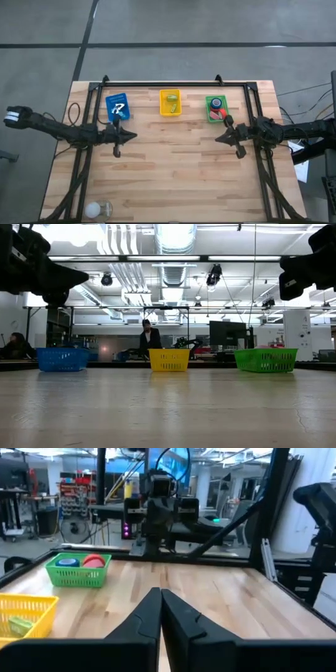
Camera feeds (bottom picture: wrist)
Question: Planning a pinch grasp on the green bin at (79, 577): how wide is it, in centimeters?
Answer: Looks like 14 cm.

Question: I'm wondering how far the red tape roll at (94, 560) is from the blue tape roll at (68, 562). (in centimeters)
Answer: I get 7 cm.

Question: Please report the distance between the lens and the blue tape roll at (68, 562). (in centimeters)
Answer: 52 cm, roughly.

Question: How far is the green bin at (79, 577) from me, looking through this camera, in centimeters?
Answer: It's 49 cm away.

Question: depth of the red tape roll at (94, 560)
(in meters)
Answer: 0.56 m from the camera.

